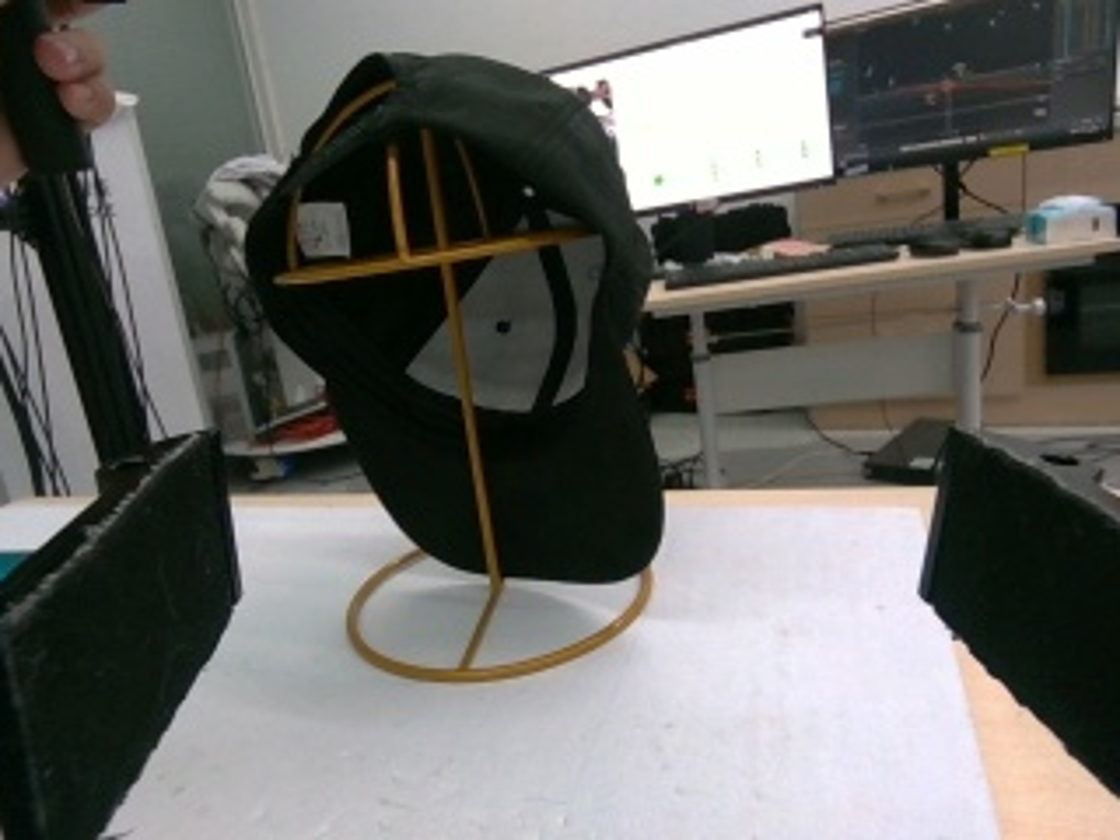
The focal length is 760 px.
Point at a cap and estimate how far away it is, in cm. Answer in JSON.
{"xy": [505, 155], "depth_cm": 27.7}
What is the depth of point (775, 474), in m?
2.216
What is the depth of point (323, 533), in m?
0.528
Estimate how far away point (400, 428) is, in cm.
39.3
